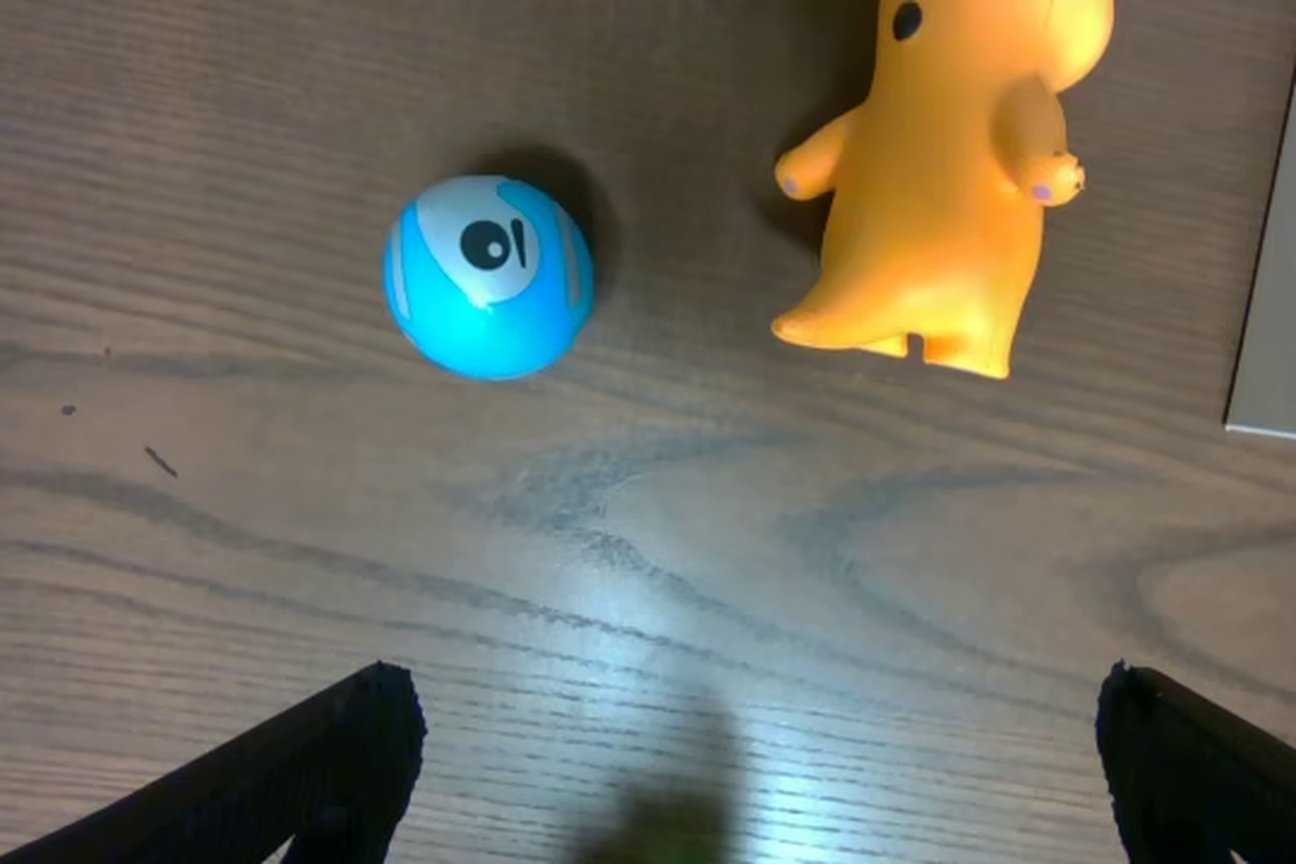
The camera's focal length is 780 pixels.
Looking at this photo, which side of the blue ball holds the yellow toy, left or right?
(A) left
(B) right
B

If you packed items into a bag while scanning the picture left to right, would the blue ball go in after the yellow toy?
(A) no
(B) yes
A

